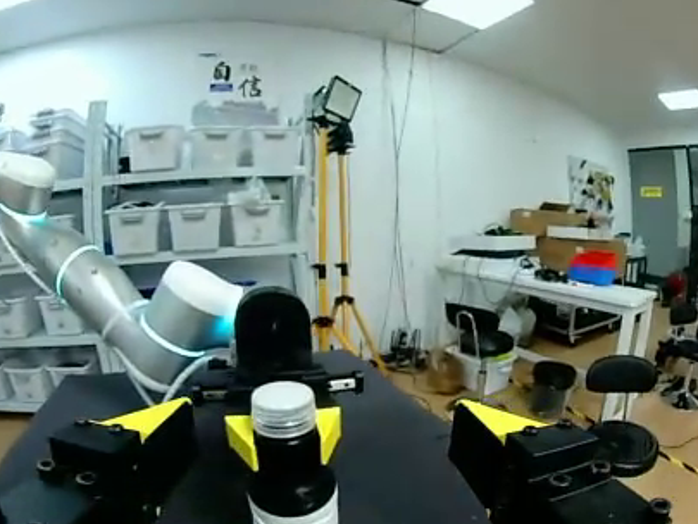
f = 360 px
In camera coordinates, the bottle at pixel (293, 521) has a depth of 19 cm.
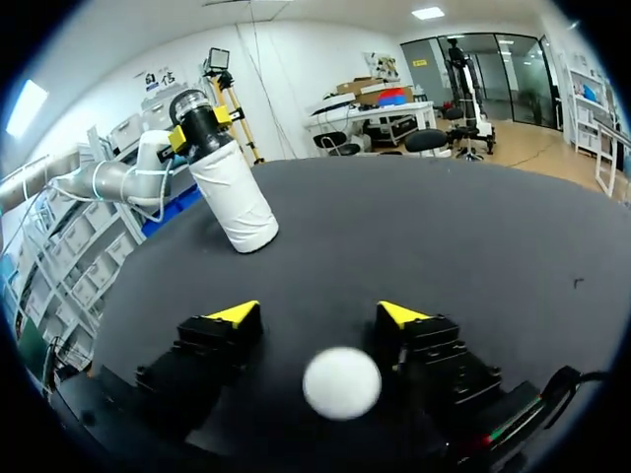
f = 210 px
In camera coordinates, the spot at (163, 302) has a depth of 23 cm.
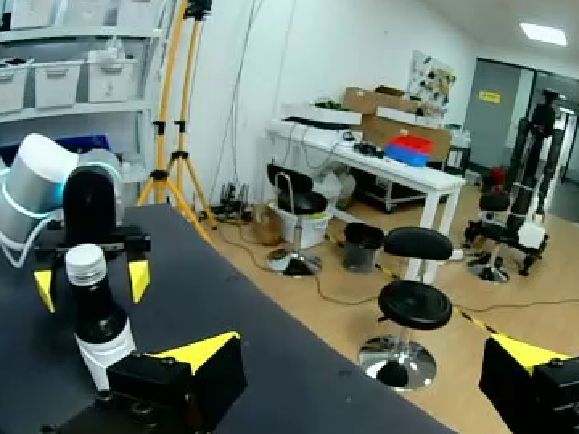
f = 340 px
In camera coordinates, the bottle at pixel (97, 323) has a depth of 28 cm.
